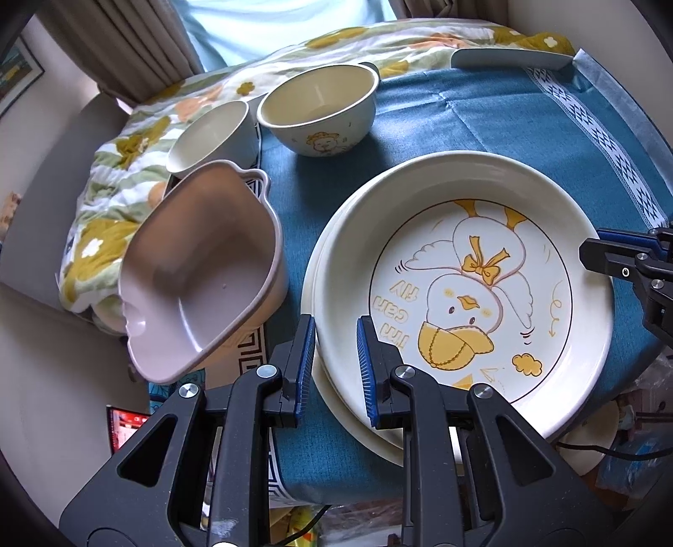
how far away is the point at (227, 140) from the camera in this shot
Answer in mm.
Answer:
207 millimetres
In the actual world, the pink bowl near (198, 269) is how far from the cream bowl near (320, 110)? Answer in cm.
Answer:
20.6 centimetres
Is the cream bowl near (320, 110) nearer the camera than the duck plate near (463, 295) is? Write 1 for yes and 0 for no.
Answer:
0
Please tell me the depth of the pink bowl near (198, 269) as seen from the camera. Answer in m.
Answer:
0.218 metres
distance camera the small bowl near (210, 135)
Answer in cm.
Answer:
27.0 centimetres
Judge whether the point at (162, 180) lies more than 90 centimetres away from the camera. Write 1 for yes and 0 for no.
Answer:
0
